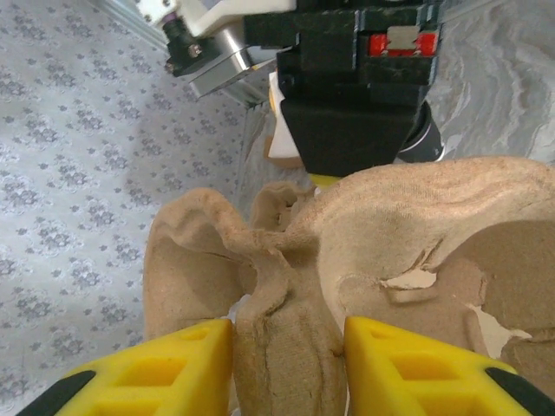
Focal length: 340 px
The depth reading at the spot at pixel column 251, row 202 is 81.9 cm.
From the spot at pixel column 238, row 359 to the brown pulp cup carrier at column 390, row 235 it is 5.6 cm.
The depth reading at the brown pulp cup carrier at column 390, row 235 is 10.2 cm.
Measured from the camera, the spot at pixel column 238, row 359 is 8.7 cm away.
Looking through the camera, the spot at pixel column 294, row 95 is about 15.3 cm away.
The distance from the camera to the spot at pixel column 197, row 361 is 6.7 cm.
